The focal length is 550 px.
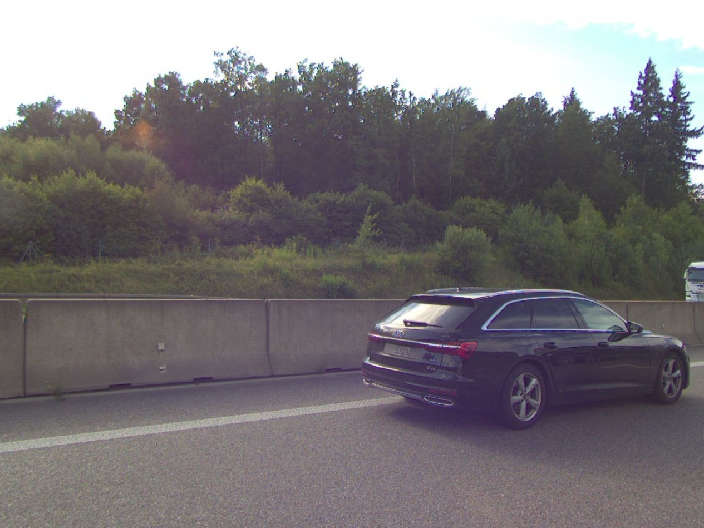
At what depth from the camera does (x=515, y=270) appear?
158 ft

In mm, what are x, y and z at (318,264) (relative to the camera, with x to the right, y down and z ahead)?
(-2371, -2, 37010)

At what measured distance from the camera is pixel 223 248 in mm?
38348

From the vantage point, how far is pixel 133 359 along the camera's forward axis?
733cm

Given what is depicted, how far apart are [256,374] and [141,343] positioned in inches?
71.7

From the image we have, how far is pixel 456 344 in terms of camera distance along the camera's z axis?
5568mm

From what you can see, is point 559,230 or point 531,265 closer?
point 531,265

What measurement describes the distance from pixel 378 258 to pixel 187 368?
3356 cm

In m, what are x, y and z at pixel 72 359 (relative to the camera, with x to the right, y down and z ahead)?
(-3.69, 1.21, 6.86)

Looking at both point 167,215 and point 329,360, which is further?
point 167,215

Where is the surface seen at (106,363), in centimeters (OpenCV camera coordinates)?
(-335, 129, 714)

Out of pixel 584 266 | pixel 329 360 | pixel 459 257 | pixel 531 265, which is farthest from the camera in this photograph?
pixel 584 266

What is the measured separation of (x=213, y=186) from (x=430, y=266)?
35559 mm

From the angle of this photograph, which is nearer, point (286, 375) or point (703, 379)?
point (286, 375)

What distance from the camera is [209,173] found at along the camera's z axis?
70204mm

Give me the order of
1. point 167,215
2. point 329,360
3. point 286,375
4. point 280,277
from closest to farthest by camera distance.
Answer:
1. point 286,375
2. point 329,360
3. point 280,277
4. point 167,215

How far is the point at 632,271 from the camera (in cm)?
5829

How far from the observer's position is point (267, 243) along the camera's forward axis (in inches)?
1590

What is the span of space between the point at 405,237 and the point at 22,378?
152 feet

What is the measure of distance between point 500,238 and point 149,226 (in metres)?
31.7

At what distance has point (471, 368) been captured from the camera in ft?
17.8

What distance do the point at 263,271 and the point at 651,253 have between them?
156ft

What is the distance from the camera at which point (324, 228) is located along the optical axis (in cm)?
4827
